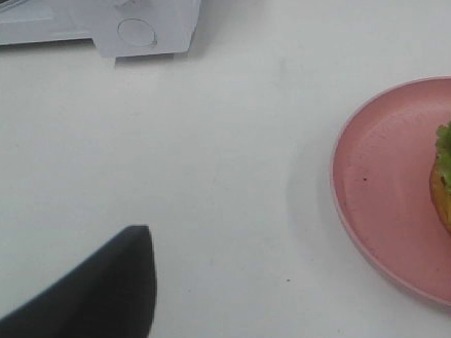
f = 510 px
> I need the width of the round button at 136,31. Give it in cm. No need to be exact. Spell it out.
Four centimetres
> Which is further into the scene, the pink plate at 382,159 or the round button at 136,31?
The round button
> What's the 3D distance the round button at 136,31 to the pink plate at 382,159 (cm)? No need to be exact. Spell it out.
Twenty-seven centimetres
